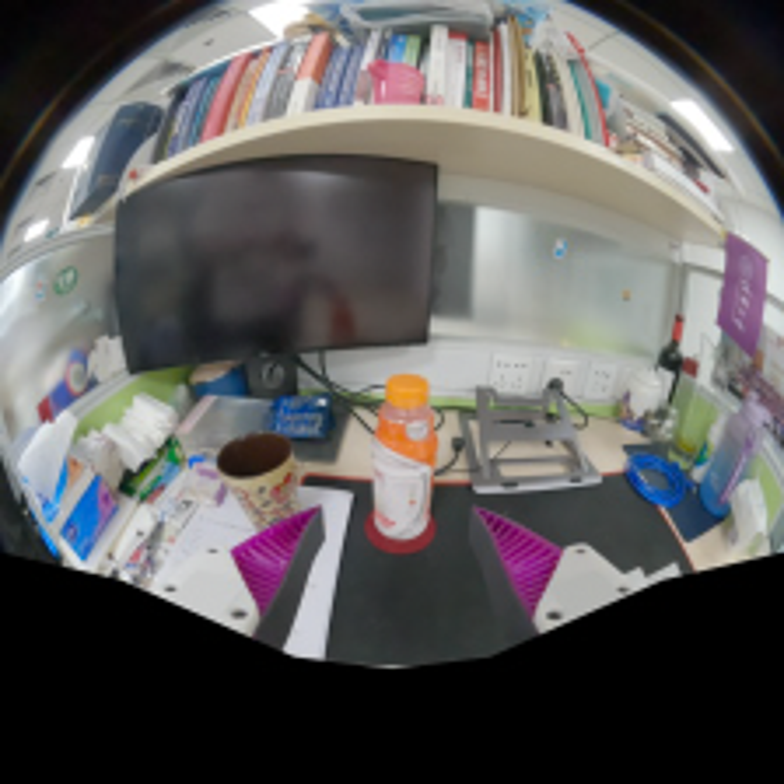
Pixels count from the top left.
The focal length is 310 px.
<question>If a waterline drawn on the image rose steadily from its bottom edge, which of the monitor or the bottle at (407,442) would it reach first?
A) the bottle B) the monitor</question>
<answer>A</answer>
<question>Looking at a transparency of this image from its reverse side, is the brown cup to the left or right?
A) left B) right</question>
<answer>B</answer>
<question>Suppose the image were accidentally flipped horizontally. Would the monitor then show up to the right or left of the bottle at (407,442)?
A) left B) right</question>
<answer>B</answer>
<question>If the image were mirrored left-to-right, which side would the bottle at (407,442) be on relative to the brown cup, left or right?
A) right B) left</question>
<answer>B</answer>
<question>Working up from the photo's lower edge, would the bottle at (407,442) be met later than the monitor?
A) yes B) no</question>
<answer>B</answer>
<question>If the camera swivels sideways, in which direction, left or right, is the monitor lost before it is ever centred?
A) right B) left</question>
<answer>A</answer>
